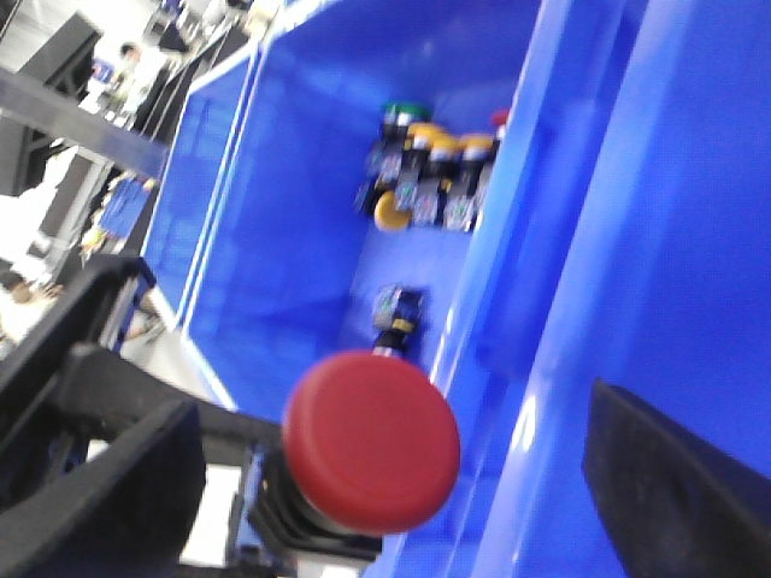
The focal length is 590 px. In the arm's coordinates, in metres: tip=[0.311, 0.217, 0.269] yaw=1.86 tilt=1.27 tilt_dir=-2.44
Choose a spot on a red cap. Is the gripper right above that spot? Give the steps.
Red cap: pixel (372, 441)
Spot straight below the gripper: (443, 451)
Error right in the picture: about -0.009 m
Error up in the picture: about 0.003 m
Picture right, in the arm's axes = (cos(yaw), sin(yaw)) = (cos(1.86), sin(1.86)) = (-0.285, 0.958)
Picture up, in the arm's axes = (-sin(yaw), cos(yaw)) = (-0.958, -0.285)
Move = error right * picture right + error up * picture up = -0.009 * (-0.285, 0.958) + 0.003 * (-0.958, -0.285) = (0.000, -0.009) m
Goal = tip + move = (0.311, 0.217) + (0.000, -0.009) = (0.311, 0.208) m
Distance to move = sqrt(0.000^2 + (-0.009)^2) = 0.009 m
Lined up (within 0.02 m)? 0.009 < 0.02, so yes
